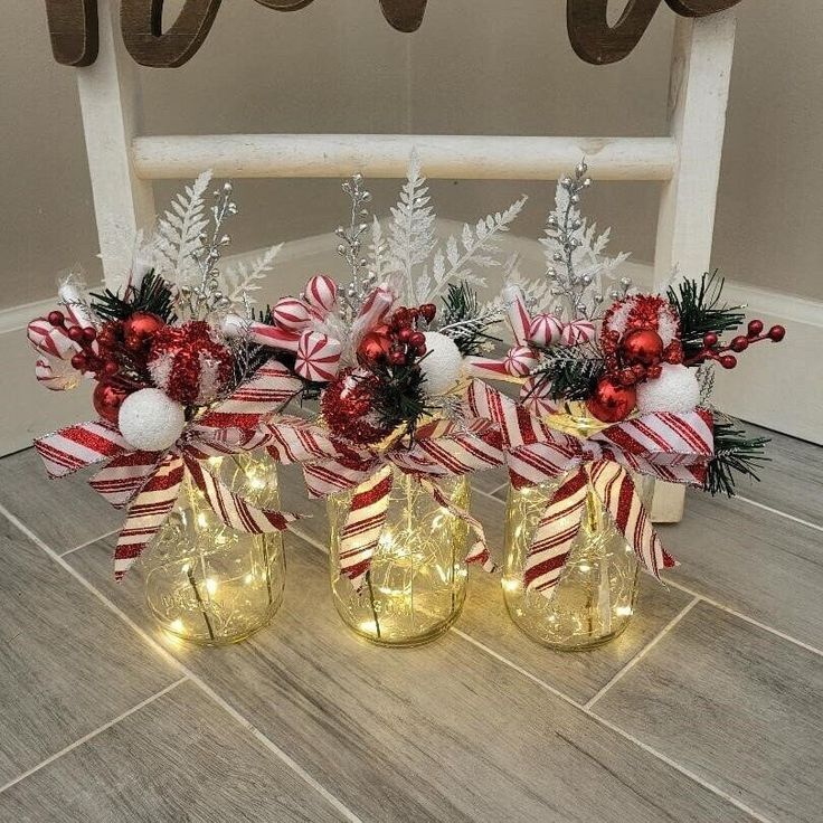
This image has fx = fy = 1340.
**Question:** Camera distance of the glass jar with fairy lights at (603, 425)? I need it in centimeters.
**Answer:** Roughly 91.5 centimeters.

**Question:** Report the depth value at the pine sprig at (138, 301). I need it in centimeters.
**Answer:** Roughly 90.8 centimeters.

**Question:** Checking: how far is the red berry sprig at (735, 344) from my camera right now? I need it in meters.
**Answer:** Roughly 0.868 meters.

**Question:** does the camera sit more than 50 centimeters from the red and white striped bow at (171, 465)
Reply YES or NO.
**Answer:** YES.

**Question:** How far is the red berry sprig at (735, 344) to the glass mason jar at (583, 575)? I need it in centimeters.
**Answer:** Roughly 23.0 centimeters.

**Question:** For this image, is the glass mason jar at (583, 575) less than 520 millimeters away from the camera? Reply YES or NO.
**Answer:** NO.

